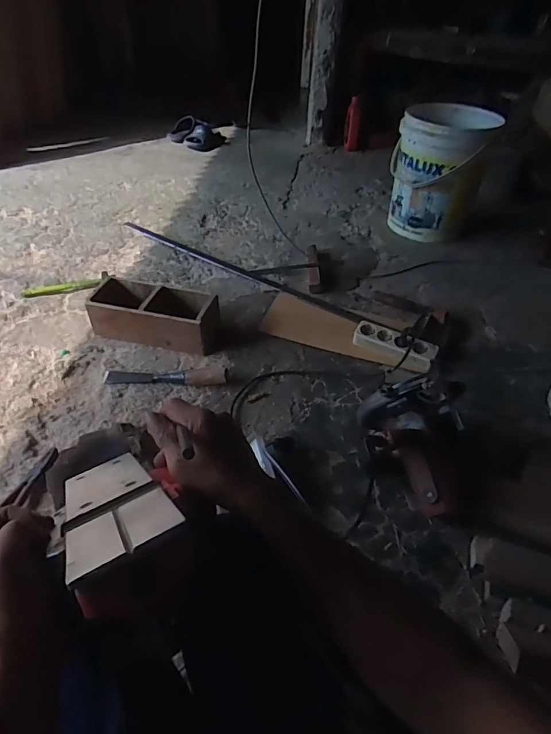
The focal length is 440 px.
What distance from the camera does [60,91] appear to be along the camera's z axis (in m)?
2.225

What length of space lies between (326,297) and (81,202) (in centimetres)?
106.3

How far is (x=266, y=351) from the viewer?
108.6 cm

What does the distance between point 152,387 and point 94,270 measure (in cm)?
58.9

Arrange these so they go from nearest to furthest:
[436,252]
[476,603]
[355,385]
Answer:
[476,603]
[355,385]
[436,252]

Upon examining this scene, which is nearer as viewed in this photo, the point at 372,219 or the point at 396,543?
the point at 396,543

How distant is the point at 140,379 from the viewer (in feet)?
3.276

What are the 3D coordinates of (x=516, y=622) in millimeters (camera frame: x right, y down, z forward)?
(338, 359, 622)

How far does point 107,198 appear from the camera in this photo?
1697 millimetres

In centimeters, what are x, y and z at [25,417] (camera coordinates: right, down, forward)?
(-52.7, 10.6, 93.5)

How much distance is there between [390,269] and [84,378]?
0.965m

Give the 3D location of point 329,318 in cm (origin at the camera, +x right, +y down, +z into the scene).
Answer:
(14.0, -12.5, 114.7)

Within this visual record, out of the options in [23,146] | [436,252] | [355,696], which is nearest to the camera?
[355,696]

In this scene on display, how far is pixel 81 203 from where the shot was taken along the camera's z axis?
1.670 metres

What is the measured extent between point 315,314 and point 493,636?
776 millimetres

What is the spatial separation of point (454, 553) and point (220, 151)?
6.510 feet

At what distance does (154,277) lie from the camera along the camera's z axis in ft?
4.393

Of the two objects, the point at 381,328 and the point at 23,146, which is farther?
the point at 23,146

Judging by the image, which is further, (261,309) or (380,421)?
(261,309)

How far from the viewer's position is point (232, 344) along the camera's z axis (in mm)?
1080

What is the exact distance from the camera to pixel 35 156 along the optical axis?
2.002 meters

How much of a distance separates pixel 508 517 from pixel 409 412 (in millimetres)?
258

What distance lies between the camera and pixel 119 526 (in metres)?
0.308
